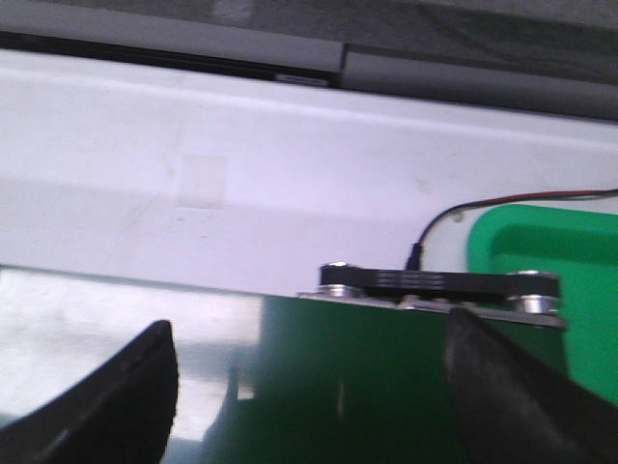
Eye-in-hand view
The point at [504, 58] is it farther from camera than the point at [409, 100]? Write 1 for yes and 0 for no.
0

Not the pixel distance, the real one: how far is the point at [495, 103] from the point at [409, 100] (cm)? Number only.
6.7

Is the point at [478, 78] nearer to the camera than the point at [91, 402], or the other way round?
point at [91, 402]

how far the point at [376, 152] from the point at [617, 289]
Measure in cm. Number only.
17.9

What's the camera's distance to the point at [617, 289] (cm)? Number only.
30.8

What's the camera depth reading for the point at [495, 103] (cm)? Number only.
36.7

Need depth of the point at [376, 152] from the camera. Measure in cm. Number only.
34.0

